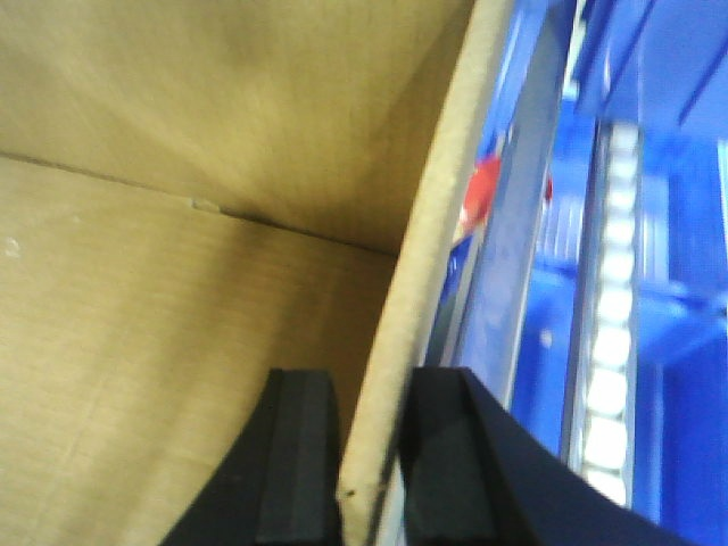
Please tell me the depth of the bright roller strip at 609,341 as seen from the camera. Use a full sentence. The bright roller strip at 609,341 appears at a camera distance of 0.40 metres.
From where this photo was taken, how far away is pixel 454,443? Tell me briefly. The scene depth at pixel 454,443 is 0.09 metres.
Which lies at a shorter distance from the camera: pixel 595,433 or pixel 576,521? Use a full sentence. For pixel 595,433 versus pixel 576,521, closer to the camera is pixel 576,521.
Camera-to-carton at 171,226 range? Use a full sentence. The range from the camera to the carton at 171,226 is 0.33 metres.
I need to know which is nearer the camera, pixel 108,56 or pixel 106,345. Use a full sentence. In this photo, of pixel 108,56 and pixel 106,345, the one closer to the camera is pixel 108,56.
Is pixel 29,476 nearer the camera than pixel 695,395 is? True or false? true
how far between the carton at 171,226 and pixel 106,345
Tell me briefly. From the carton at 171,226 to pixel 106,345 it is 0.08 metres.
